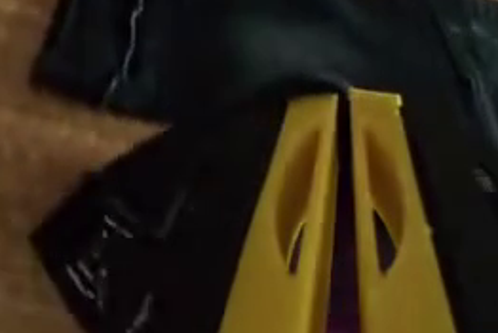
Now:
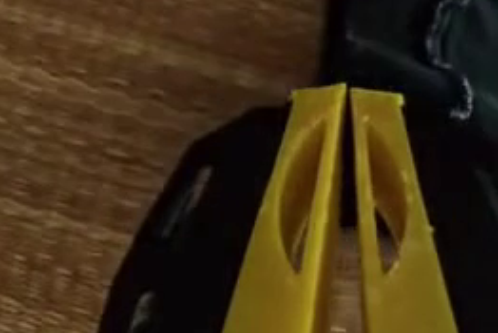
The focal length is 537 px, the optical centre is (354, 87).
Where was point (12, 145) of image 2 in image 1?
out of view
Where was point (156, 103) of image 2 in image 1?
out of view
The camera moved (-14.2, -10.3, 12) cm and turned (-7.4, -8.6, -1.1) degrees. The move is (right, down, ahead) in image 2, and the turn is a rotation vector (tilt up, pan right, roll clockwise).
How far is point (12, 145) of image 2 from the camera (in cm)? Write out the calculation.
Same point in image 1: out of view, so can't triangulate
Depth by eye: about 18.9 cm
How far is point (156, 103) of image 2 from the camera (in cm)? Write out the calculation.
Same point in image 1: out of view, so can't triangulate
Depth by eye: about 21.6 cm
